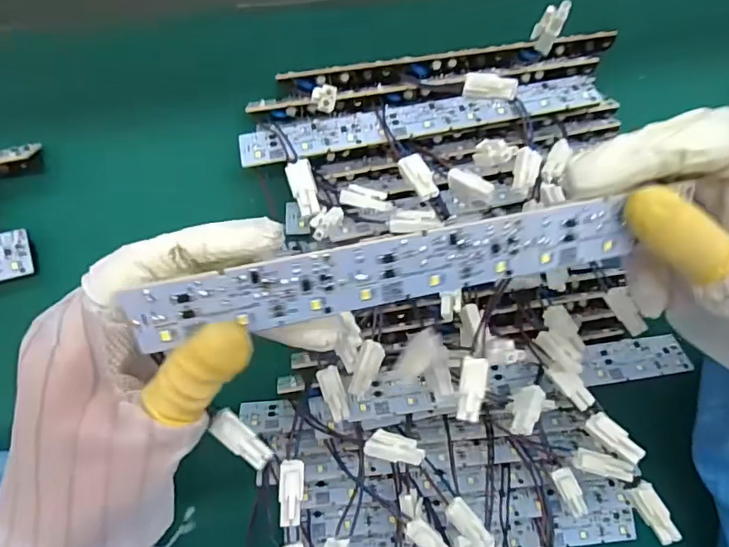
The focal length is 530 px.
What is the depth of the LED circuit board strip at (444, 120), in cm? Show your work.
Opposite edges: (239, 150), (596, 88)
True size ≈ 19.3 cm
Apparent size = √((596 − 239)² + (150 − 88)²) = 362 px
Distance from the camera = focal length × true size ÷ apparent size = 530 × 19.3 ÷ 362 = 28.3 cm
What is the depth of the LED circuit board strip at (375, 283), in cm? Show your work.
Opposite edges: (132, 323), (621, 222)
True size ≈ 16.3 cm
Apparent size = √((621 − 132)² + (323 − 222)²) = 499 px
Distance from the camera = focal length × true size ÷ apparent size = 530 × 16.3 ÷ 499 = 17.3 cm
